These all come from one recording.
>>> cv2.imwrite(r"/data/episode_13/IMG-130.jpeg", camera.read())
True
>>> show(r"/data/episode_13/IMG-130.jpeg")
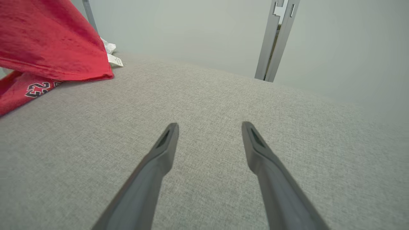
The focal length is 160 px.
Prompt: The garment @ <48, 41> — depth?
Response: 26.3 cm.

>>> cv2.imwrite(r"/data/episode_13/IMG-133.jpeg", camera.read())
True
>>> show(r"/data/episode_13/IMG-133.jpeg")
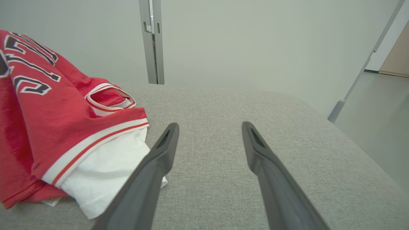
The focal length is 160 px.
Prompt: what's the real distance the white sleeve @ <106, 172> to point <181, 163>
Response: 9.3 cm.

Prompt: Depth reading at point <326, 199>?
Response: 20.5 cm.

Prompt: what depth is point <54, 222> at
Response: 15.4 cm.

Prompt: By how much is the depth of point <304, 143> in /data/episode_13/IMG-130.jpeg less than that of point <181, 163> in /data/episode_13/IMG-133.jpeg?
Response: 4.2 cm.

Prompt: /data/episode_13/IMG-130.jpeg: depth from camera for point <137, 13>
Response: 74.5 cm.

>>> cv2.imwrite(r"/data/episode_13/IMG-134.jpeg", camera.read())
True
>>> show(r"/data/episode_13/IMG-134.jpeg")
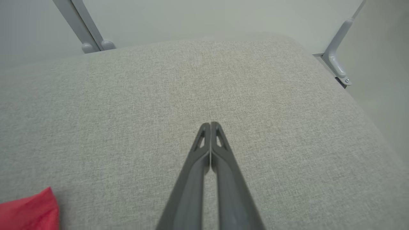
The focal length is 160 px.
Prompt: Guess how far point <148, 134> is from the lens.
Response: 18.3 cm.

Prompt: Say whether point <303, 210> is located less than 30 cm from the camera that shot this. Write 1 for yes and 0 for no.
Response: 1

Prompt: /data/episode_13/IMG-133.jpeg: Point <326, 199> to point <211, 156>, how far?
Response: 16.5 cm.

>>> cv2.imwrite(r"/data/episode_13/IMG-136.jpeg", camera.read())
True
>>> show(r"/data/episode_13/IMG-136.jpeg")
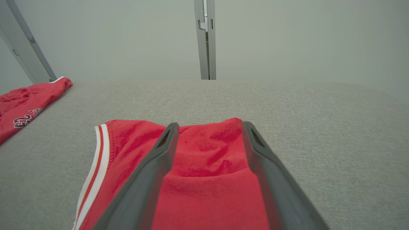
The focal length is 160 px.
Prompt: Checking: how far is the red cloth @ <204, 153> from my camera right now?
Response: 19.1 cm.

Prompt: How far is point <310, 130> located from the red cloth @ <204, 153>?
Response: 18.4 cm.

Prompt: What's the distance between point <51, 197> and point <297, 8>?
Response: 81.2 cm.

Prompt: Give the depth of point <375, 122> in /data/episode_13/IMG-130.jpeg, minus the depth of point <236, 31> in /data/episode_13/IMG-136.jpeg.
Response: -40.9 cm.

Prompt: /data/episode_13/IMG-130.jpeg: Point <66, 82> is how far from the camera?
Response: 29.0 cm.

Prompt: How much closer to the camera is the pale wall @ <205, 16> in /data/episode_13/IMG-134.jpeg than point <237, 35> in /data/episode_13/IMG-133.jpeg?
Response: 13.2 cm.

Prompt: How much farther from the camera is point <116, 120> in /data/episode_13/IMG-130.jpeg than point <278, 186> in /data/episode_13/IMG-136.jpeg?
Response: 14.2 cm.

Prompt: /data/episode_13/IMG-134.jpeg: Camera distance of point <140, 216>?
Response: 13.9 cm.

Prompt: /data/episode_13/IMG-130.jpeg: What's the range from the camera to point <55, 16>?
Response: 26.7 cm.

